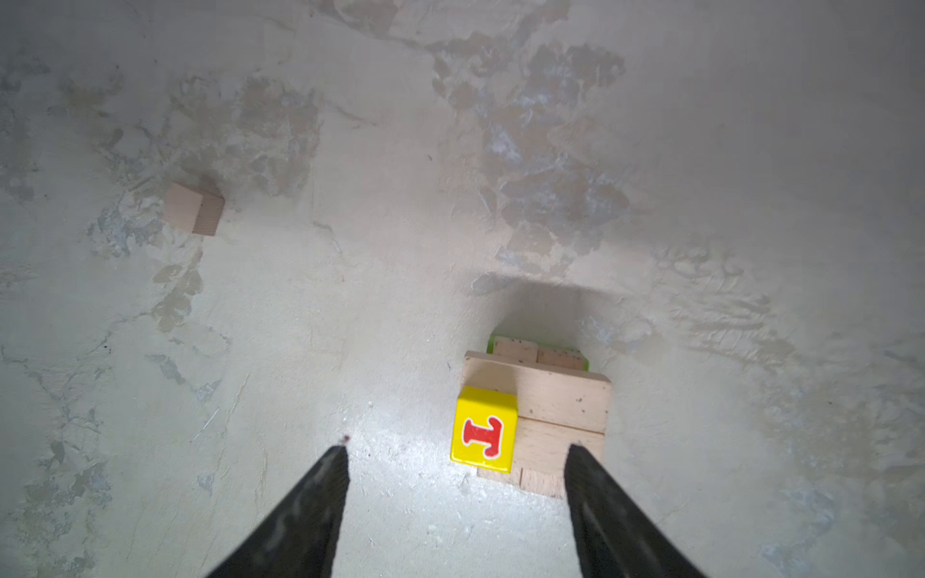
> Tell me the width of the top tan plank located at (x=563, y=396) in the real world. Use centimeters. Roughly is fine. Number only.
3
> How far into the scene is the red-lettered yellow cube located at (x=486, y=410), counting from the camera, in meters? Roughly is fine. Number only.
0.15
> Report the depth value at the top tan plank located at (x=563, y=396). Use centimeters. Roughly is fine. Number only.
17
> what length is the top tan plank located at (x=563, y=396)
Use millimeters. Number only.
74
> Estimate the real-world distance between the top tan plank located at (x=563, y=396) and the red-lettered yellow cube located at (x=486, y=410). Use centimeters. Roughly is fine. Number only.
4
